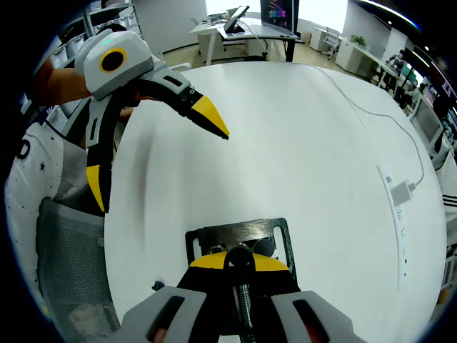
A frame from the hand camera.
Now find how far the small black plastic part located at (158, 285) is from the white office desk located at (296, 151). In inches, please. ~12 in
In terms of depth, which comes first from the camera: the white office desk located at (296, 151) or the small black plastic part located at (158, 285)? the small black plastic part
